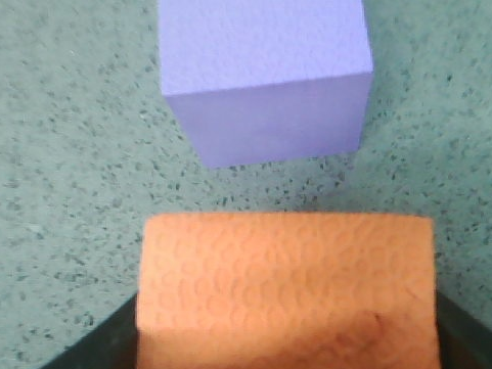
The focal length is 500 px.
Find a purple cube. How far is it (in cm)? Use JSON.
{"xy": [262, 66], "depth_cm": 13.8}
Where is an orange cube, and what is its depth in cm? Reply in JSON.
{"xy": [286, 332], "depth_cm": 9.4}
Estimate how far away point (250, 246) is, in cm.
10.0
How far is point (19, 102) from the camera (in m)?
0.210
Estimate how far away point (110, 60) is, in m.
0.213
